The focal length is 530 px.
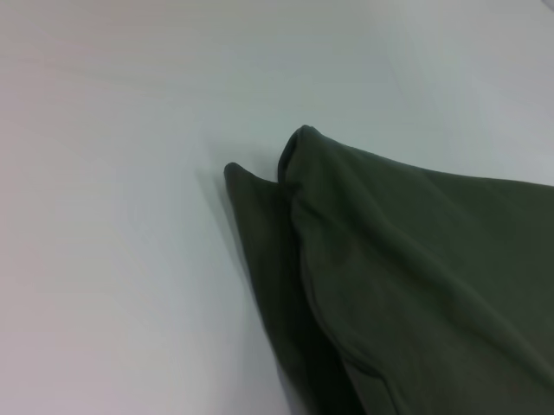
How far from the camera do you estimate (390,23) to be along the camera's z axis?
637 millimetres

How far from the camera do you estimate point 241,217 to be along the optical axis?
0.989 feet

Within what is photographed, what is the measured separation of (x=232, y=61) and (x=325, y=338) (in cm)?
25.2

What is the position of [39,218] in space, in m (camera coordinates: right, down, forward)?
(-0.111, 0.004, 0.254)

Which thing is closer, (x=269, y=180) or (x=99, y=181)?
(x=99, y=181)

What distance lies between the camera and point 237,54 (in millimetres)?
441

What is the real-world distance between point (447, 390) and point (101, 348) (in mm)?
173

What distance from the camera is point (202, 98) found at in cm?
37.6

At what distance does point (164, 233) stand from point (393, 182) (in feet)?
0.603

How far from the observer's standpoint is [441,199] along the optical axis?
400 mm

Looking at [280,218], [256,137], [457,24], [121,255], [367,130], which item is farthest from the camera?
[457,24]

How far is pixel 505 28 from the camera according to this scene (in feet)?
2.699

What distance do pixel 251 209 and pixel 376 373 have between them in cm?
11.3

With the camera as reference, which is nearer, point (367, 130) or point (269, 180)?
point (269, 180)

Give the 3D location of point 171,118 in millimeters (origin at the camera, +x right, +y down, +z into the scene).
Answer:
(-65, -61, 347)

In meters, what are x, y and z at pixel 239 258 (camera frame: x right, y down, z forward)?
(-0.017, 0.026, 0.285)

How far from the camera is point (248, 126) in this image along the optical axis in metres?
0.373

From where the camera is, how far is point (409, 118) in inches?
18.87

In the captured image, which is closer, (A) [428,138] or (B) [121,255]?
(B) [121,255]

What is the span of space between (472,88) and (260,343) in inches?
17.92

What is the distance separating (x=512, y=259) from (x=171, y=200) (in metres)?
0.253

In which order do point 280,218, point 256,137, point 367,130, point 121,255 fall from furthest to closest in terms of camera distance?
point 367,130 > point 256,137 > point 280,218 > point 121,255

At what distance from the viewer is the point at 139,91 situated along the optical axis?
353 millimetres
